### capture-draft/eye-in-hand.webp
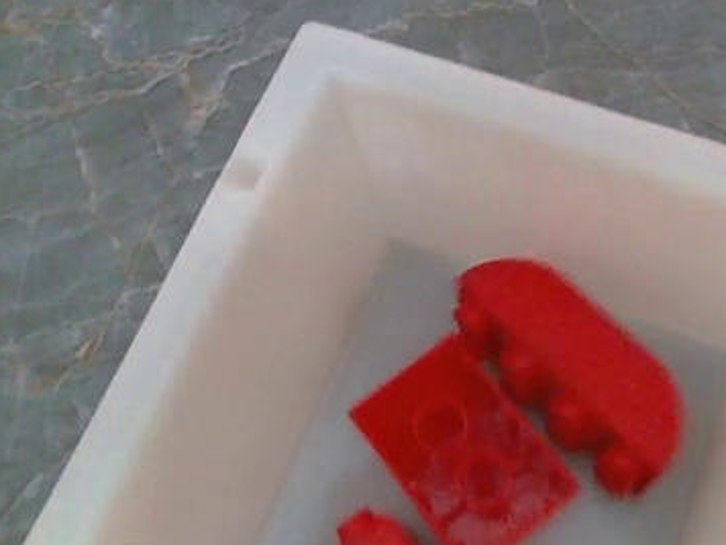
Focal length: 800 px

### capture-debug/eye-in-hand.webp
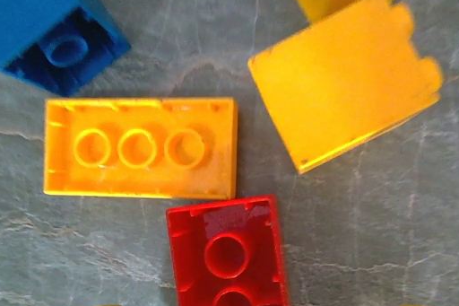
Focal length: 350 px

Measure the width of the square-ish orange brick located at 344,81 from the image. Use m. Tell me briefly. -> 0.039 meters wide.
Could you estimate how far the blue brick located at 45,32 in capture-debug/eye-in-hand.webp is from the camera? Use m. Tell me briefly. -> Close to 0.098 meters.
